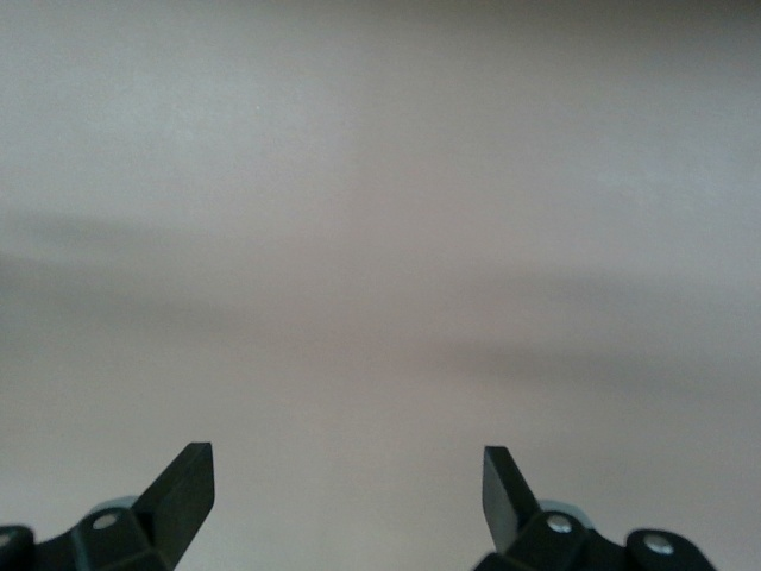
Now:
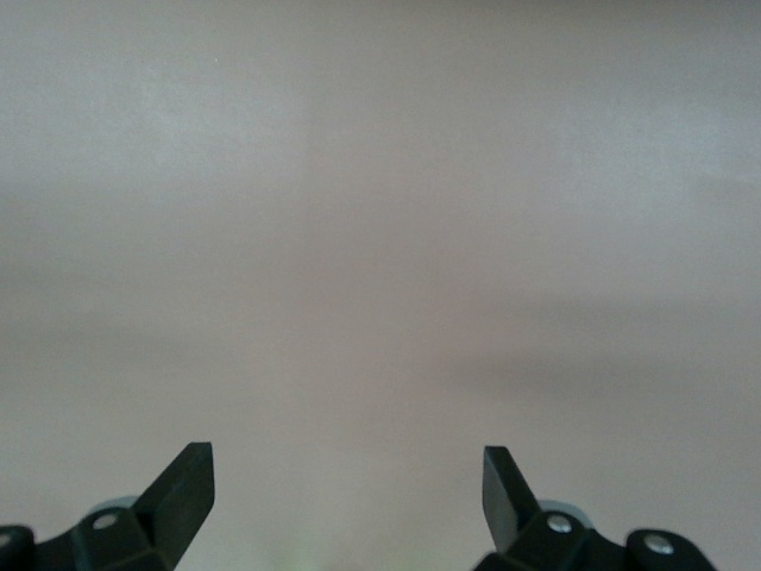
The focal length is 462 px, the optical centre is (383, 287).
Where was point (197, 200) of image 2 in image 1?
[232, 257]
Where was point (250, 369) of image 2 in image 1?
[281, 436]
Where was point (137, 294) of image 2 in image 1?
[163, 353]
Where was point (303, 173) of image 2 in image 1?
[349, 233]
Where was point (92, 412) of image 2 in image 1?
[112, 470]
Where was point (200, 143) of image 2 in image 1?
[237, 196]
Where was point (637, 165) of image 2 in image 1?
[727, 239]
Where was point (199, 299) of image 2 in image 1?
[229, 361]
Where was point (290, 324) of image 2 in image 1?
[327, 392]
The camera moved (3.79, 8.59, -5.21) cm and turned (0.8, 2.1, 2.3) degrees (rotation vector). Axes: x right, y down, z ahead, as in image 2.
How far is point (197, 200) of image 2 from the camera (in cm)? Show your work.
Match in image 1: (232, 257)
Lens distortion: small
Without the rotation = (232, 257) rotated by (-0.8, -2.1, -2.3) degrees = (212, 270)
Parallax in y = 270 - 200 = 70 px
Pixels from centre = 270 - 287 = -17 px
Depth = (focal length * move down - pixels from centre * move ahead) / parallax = (462 * 8.59 - (-17) * (-5.21)) / 70 = (3968.58 - 88.57) / 70 = 3880.01 / 70 = 55.4 cm
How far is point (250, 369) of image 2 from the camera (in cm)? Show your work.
Match in image 1: (281, 436)
Lens distortion: small
Without the rotation = (281, 436) rotated by (-0.8, -2.1, -2.3) degrees = (269, 449)
Parallax in y = 449 - 369 = 80 px
Pixels from centre = 449 - 287 = 162 px
Depth = (focal length * move down - pixels from centre * move ahead) / parallax = (462 * 8.59 - 162 * (-5.21)) / 80 = (3968.58 - (-844.02)) / 80 = 4812.6 / 80 = 60.2 cm
